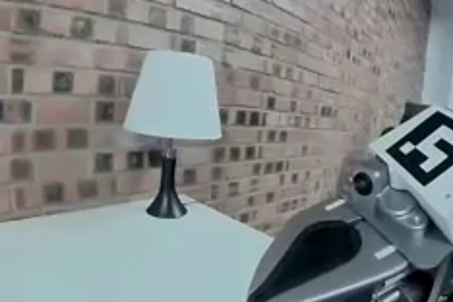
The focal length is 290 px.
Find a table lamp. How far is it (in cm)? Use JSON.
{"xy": [169, 119], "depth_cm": 53.2}
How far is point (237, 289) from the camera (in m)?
0.418
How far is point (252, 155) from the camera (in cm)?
99.0
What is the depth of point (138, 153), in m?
0.688
